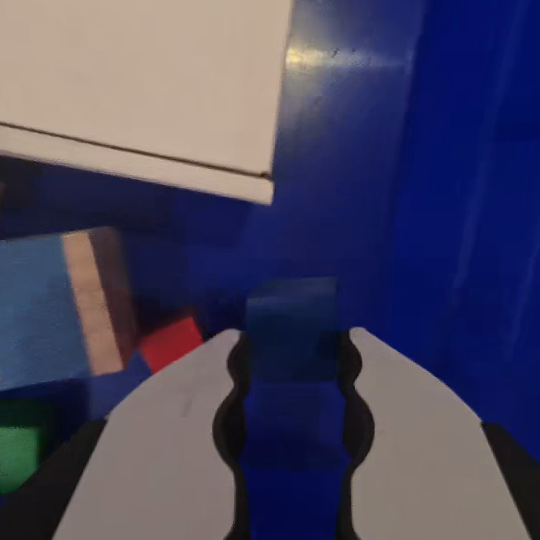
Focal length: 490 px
The depth of the blue bin at [502, 104] is 13.1 centimetres.
The depth of pixel [406, 329] is 16.4 centimetres.
The depth of the dark blue cube at [290, 326] is 13.4 centimetres.
The depth of pixel [499, 437] is 8.3 centimetres.
The depth of pixel [403, 59] is 17.8 centimetres.
